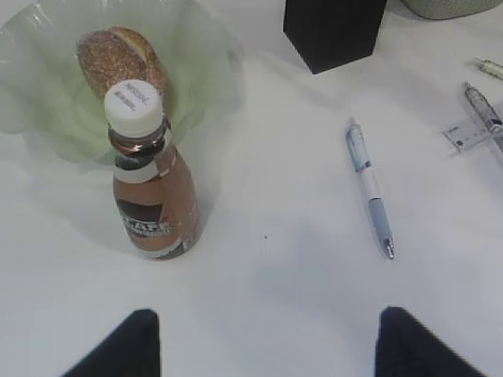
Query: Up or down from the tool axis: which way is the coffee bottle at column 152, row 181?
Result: Down.
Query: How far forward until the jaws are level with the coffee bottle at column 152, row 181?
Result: 22.1 cm forward.
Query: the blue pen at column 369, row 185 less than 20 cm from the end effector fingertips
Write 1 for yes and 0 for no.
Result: 0
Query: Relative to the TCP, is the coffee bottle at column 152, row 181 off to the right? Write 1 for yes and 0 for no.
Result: 0
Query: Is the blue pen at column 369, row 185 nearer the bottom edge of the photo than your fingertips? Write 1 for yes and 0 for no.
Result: 0.
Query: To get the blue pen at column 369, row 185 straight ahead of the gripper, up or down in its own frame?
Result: Down.
